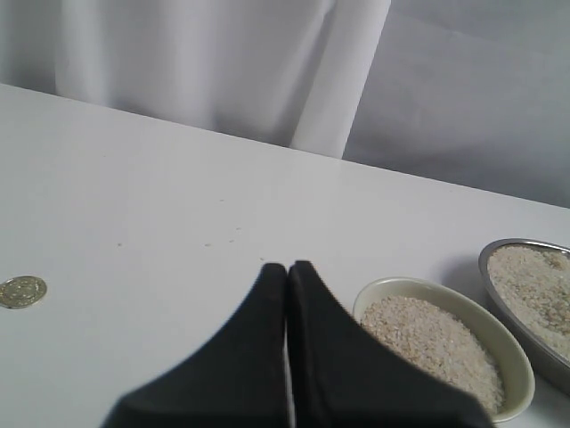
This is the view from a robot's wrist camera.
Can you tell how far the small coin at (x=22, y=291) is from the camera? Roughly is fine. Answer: 0.34 m
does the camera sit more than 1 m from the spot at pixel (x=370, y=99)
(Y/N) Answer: N
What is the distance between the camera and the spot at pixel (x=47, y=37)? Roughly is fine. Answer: 0.64 m
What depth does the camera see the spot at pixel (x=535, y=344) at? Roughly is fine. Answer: 0.36 m
